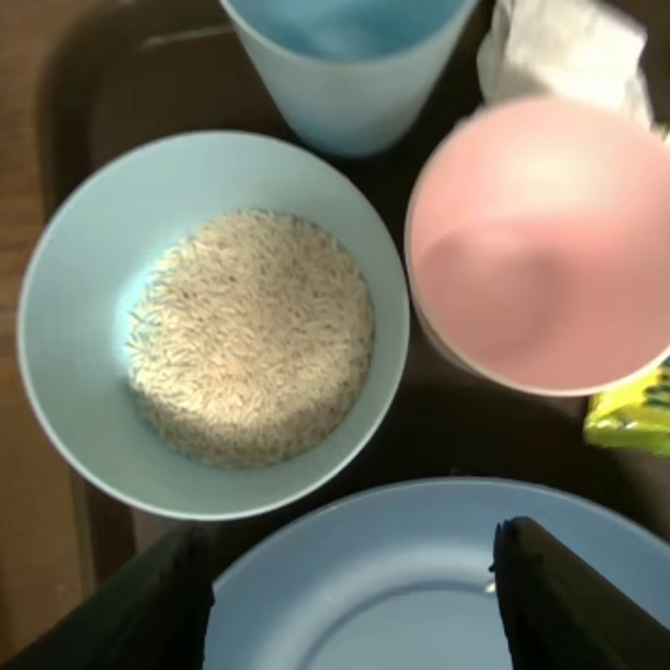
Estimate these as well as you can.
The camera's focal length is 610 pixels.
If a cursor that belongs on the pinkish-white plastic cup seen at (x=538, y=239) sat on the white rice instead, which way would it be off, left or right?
Left
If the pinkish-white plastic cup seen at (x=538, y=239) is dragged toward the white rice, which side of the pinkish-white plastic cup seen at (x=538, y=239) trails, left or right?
Right
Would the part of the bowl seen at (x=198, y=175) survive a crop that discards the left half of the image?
No
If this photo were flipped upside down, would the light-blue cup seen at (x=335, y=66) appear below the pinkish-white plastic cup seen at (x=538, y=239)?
Yes
